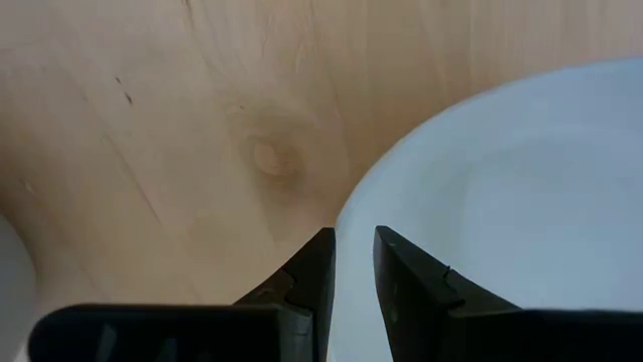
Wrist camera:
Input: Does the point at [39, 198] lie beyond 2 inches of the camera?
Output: Yes.
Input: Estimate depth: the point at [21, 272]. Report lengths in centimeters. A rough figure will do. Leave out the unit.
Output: 15
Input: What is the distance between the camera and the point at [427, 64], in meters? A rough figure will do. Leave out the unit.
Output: 0.13
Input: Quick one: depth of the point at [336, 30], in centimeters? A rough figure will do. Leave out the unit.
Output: 13
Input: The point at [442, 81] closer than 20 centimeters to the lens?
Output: Yes.
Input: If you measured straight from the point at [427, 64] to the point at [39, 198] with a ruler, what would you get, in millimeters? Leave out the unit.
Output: 180
